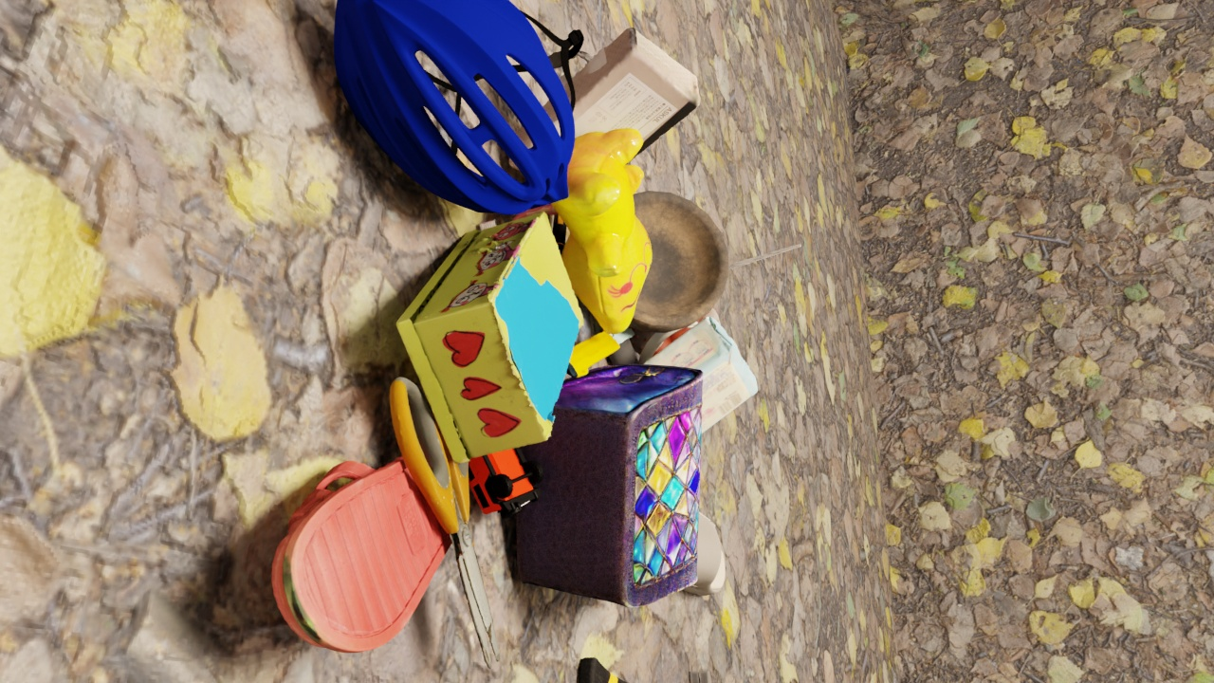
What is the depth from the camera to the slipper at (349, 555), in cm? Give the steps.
Edges: (354, 461), (354, 652)
Physical size across the view ≈ 12.7 cm
Size in pixels = 652 - 461 = 191 px
Focal length ≈ 870 px
Distance from the camera = focal length × physical size / size in pixels = 870 × 12.7 / 191 = 57.8 cm
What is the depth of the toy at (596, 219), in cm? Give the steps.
Edges: (594, 132), (612, 334)
Physical size across the view ≈ 19.6 cm
Size in pixels = √((612 - 594)² + (334 - 132)²) = 203 px
Distance from the camera = focal length × physical size / size in pixels = 870 × 19.6 / 203 = 84.0 cm
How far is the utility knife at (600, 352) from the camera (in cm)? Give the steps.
Edges: (567, 375), (628, 329)
Physical size across the view ≈ 7.9 cm
Size in pixels = √((628 - 567)² + (375 - 329)²) = 76 px
Distance from the camera = focal length × physical size / size in pixels = 870 × 7.9 / 76 = 90.4 cm
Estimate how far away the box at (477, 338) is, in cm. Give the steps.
Edges: (465, 235), (539, 443)
Physical size across the view ≈ 17.8 cm
Size in pixels = √((539 - 465)² + (443 - 235)²) = 221 px
Distance from the camera = focal length × physical size / size in pixels = 870 × 17.8 / 221 = 70.1 cm
